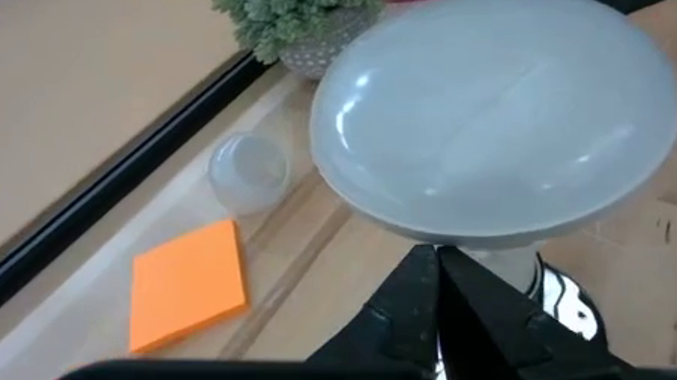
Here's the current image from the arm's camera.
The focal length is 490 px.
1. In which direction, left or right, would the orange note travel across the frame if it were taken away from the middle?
left
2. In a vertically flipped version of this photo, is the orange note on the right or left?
left
